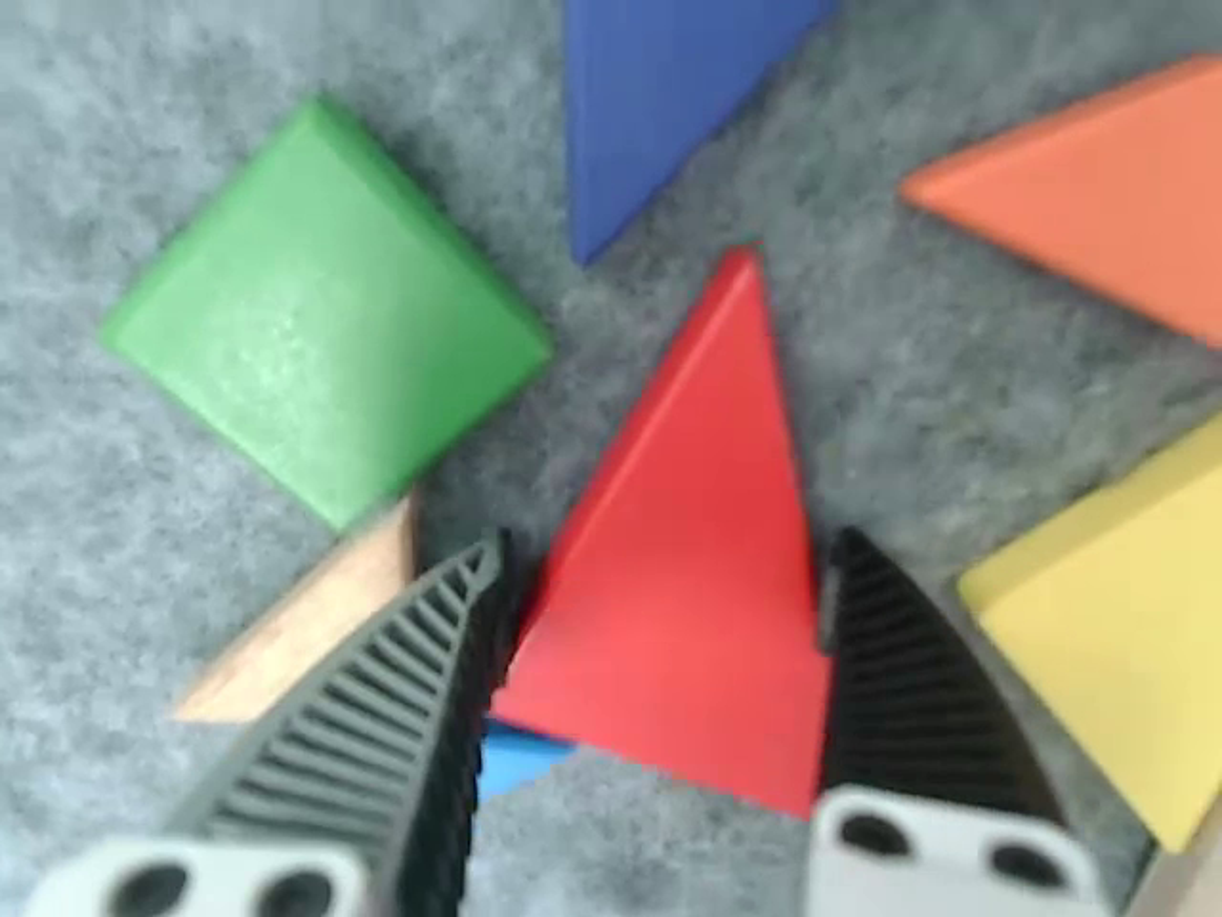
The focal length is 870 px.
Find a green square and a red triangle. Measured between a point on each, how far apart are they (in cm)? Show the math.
Green square: pixel (325, 337), depth ≈ 9.3 cm
Red triangle: pixel (680, 572), depth ≈ 10.9 cm
Offset in the image plane ≈ 4.8 cm
Depth offset = 10.9 - 9.3 = 1.6 cm
Total distance = √(offset in the image plane² + depth offset²) = √(4.8² + 1.6²) = 5.1 cm
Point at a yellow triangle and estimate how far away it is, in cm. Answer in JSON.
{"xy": [1127, 610], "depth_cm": 11.7}
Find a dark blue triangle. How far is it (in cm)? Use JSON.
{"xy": [661, 98], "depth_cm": 8.2}
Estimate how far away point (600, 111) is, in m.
0.082
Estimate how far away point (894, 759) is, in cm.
8.3
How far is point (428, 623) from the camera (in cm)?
10.2
